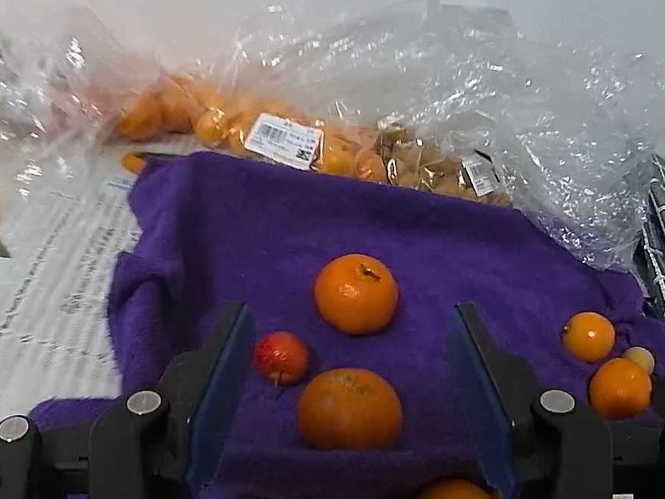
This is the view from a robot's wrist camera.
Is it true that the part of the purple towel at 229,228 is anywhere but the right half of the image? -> Yes
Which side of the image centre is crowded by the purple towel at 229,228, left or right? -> Left
